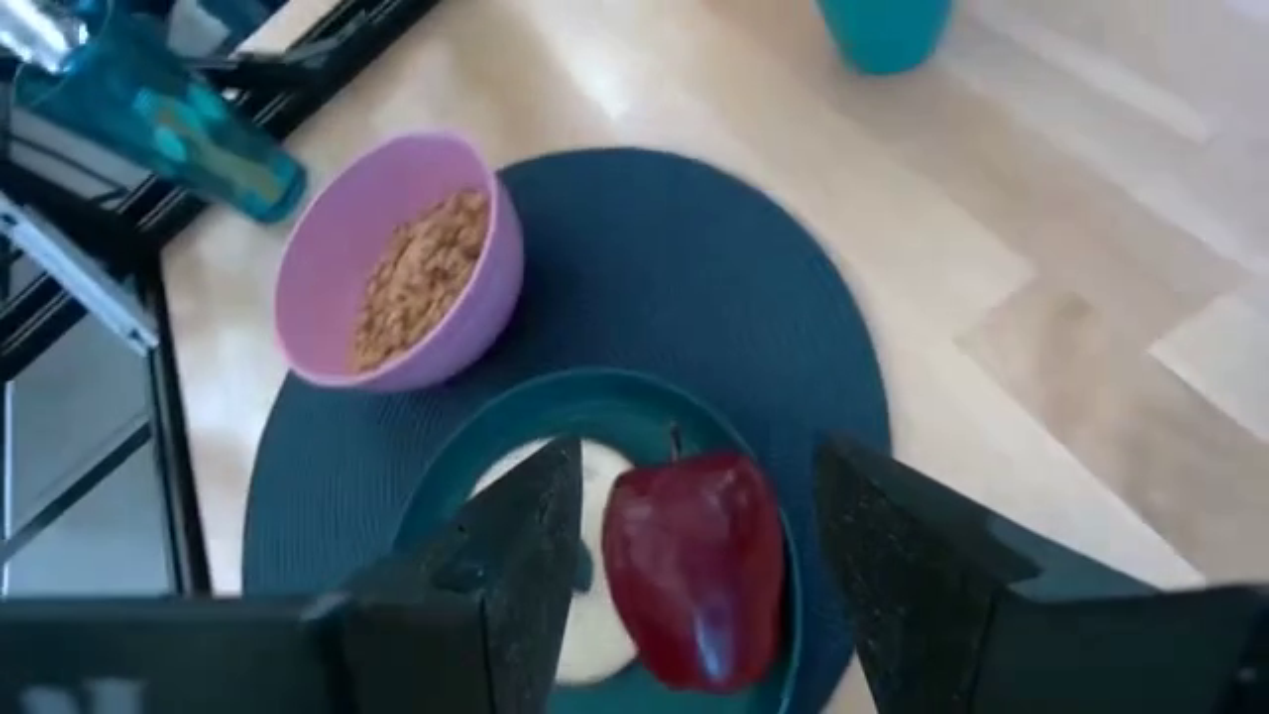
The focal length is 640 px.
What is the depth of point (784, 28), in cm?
38.1
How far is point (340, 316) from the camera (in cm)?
38.7
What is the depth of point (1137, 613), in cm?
4.5
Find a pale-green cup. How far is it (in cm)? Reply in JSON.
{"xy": [885, 30], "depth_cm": 31.2}
